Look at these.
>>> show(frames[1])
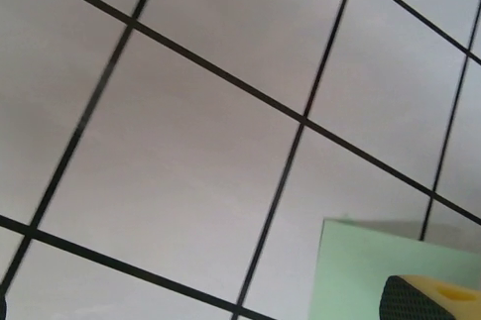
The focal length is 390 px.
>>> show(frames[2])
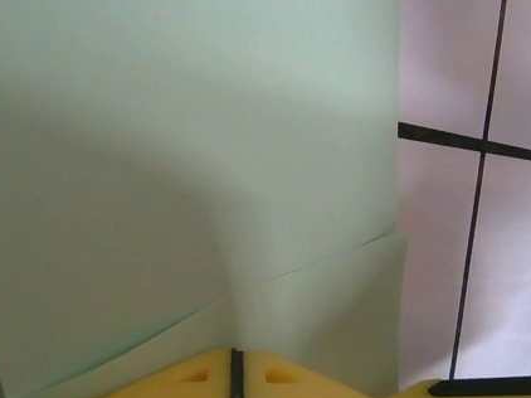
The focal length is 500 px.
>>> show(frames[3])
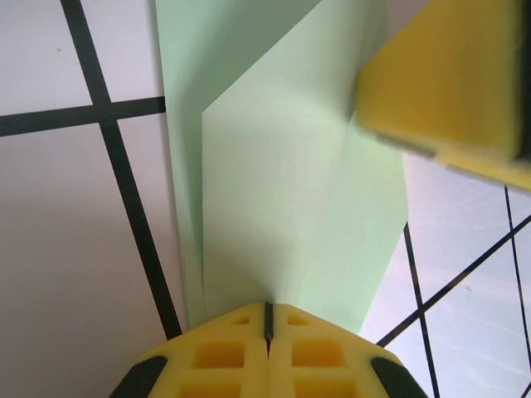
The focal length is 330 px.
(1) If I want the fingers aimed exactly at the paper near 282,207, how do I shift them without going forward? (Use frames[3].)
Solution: 0.004 metres to the right; 0.027 metres up
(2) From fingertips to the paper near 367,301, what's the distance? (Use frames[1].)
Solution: ~0.157 metres
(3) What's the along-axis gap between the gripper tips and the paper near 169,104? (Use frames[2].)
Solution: ~0.007 metres
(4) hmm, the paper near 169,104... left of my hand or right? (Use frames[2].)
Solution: Left
